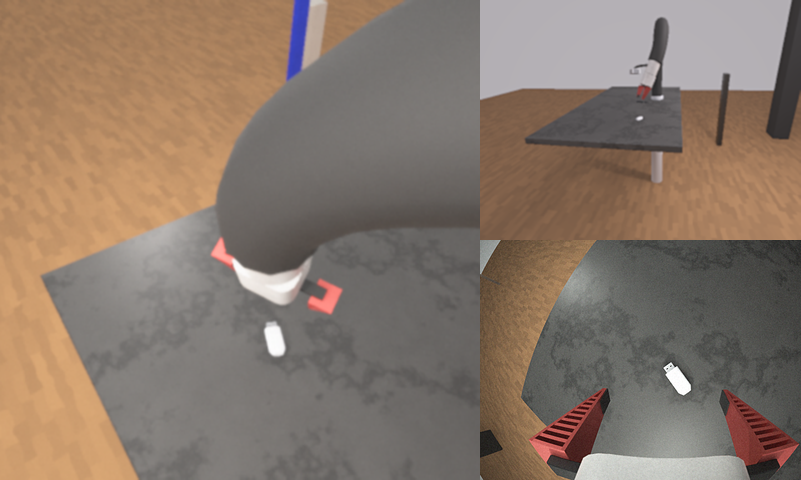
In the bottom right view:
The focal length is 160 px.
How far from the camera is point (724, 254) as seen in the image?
21.6cm

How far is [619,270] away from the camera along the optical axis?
0.863 ft

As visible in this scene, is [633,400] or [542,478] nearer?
[633,400]

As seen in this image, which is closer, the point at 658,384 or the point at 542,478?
the point at 658,384

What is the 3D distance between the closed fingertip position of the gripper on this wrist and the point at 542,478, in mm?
1968

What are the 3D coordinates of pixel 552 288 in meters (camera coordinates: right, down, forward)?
(-0.813, -0.633, 1.242)

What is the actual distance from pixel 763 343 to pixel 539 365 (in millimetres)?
409

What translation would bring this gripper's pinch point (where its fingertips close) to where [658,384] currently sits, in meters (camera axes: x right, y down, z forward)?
(0.008, 0.008, 0.118)

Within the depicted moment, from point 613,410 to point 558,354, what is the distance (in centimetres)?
14.6

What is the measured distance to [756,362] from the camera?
19.7 centimetres

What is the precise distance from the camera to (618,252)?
0.880 feet

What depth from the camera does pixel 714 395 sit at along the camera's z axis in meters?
0.21

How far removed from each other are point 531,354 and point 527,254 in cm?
141.4

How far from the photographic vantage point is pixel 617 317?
25.7cm

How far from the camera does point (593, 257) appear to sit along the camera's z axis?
283 millimetres

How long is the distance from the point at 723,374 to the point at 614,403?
169 mm

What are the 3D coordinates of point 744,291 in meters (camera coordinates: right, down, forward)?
(0.161, -0.110, 0.206)

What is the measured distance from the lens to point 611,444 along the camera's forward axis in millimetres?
248

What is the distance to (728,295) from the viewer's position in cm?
21.3

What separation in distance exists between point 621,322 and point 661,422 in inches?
6.50

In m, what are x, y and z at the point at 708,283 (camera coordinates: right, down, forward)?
(0.103, -0.121, 0.222)

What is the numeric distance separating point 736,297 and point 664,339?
0.13 m
